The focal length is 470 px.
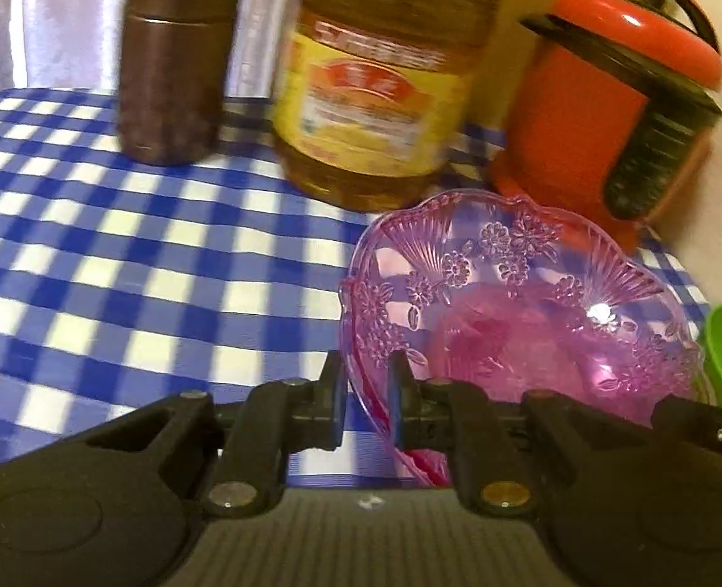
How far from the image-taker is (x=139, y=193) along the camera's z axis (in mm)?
359

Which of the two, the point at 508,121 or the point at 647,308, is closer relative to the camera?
the point at 647,308

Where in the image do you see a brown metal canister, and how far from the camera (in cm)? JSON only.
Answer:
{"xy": [176, 52], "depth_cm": 33.0}

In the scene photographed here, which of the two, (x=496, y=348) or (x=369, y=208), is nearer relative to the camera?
(x=496, y=348)

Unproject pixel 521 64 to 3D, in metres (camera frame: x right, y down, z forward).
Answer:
(0.205, -0.288, 0.516)

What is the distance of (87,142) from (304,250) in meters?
0.256

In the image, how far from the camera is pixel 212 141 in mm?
419

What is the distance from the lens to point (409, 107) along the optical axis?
33.3 centimetres

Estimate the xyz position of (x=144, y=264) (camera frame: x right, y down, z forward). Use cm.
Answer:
(-15.5, -1.8, 30.9)

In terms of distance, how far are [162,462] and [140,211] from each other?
0.326 metres

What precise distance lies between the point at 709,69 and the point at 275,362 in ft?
1.496

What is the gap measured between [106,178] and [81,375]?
202 mm

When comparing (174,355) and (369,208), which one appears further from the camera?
(369,208)

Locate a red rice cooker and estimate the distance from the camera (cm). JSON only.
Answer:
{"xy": [614, 96], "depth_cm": 33.1}

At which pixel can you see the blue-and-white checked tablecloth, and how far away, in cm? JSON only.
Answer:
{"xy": [70, 252], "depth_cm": 29.5}

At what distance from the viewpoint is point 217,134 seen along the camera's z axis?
422 millimetres

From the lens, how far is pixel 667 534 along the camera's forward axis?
0.153 ft

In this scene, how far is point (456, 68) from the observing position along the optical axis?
0.321 metres

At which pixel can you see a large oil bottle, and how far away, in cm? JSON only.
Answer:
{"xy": [389, 58], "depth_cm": 30.2}

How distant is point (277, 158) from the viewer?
0.438 meters

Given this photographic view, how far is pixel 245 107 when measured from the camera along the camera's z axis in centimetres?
50.2
